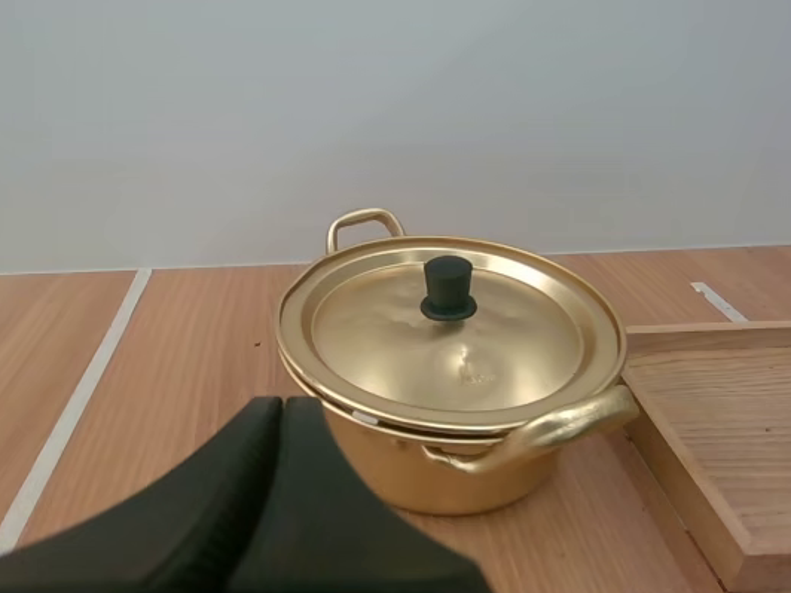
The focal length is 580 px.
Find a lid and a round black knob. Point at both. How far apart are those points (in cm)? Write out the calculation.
Lid: at (421, 335), depth ≈ 27.3 cm
Round black knob: at (448, 302), depth ≈ 27.9 cm
Gap across the image ≈ 2.0 cm
Depth gap = 27.9 − 27.3 = 0.6 cm
Distance = √(gap across the image² + depth gap²) = √(2.0² + 0.6²) = 2.1 cm
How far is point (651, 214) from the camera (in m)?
0.489
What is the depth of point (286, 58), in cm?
41.6
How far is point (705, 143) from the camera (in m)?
0.460
